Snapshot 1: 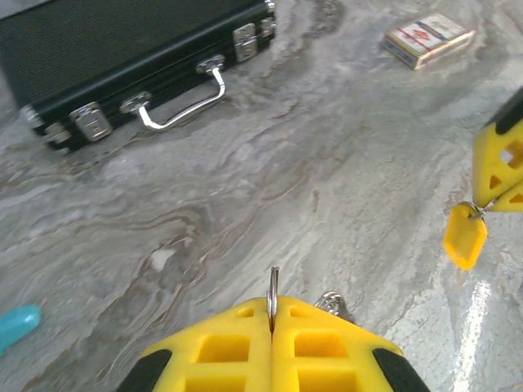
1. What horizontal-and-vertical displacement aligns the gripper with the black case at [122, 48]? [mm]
Left 156 millimetres and up 68 millimetres
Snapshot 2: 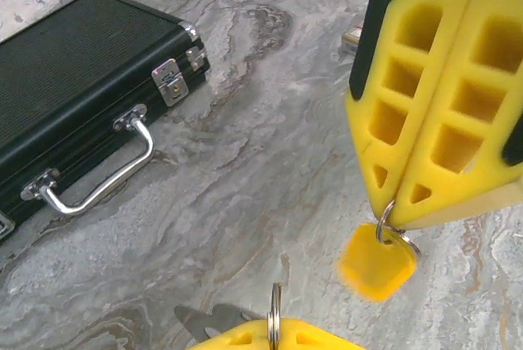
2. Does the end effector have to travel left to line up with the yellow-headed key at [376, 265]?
No
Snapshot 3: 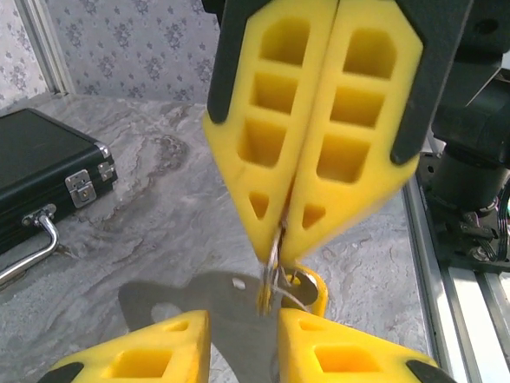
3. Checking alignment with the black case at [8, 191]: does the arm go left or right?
Left
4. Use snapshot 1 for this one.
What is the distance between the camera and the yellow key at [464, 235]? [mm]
168 millimetres
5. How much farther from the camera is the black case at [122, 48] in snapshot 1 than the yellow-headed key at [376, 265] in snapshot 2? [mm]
223 millimetres
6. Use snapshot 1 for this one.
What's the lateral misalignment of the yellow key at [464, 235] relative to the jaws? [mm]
Right 103 millimetres
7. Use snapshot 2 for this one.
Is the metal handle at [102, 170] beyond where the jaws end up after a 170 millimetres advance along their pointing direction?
Yes
